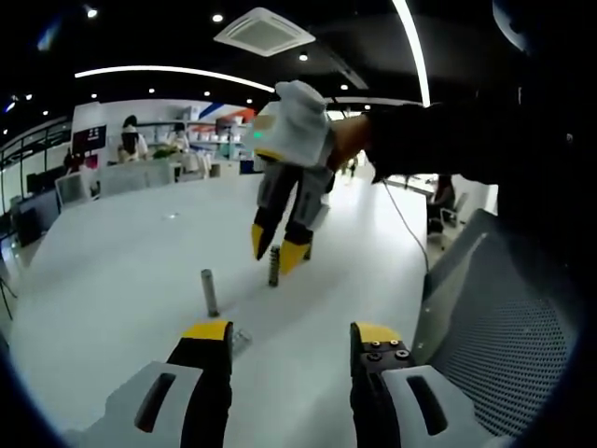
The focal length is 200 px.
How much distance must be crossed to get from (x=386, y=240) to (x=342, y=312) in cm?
30.4

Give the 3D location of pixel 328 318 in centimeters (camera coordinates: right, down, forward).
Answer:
(3.7, 10.4, 21.8)

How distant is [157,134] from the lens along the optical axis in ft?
10.736

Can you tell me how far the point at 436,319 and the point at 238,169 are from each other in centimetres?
356.8

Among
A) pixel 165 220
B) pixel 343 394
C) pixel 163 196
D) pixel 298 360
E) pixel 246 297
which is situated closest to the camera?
pixel 343 394

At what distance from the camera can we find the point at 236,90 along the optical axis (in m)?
3.852

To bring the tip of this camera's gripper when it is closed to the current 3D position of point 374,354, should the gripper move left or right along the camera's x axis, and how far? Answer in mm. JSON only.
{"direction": "right", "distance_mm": 32}

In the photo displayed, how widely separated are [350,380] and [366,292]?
0.148m

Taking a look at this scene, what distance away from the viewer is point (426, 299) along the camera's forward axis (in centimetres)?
27.7

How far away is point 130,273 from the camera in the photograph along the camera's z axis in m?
0.226

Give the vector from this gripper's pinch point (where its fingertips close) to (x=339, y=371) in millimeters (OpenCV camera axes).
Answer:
(36, 74, 34)

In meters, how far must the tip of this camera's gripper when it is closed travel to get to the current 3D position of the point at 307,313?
0.116

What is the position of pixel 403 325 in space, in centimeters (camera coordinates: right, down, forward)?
(13.6, 12.1, 20.7)

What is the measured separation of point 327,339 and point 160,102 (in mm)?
5236

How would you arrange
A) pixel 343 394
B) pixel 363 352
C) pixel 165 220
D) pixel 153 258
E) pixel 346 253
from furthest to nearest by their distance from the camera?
pixel 165 220 → pixel 346 253 → pixel 153 258 → pixel 343 394 → pixel 363 352

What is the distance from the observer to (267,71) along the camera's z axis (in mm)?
3134

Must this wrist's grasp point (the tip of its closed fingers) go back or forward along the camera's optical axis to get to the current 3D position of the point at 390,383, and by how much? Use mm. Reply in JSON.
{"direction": "back", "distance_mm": 65}

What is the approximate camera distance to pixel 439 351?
0.495 ft

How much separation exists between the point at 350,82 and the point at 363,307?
470.2 centimetres

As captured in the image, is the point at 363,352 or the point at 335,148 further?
the point at 335,148

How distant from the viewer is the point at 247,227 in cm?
45.7

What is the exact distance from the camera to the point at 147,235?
35.3 centimetres

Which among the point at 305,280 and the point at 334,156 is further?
the point at 305,280

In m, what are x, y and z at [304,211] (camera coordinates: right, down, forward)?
(0.008, -0.021, 0.209)

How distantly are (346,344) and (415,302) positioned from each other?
0.472ft

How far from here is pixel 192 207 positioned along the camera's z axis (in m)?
0.572

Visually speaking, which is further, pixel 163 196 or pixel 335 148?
pixel 163 196
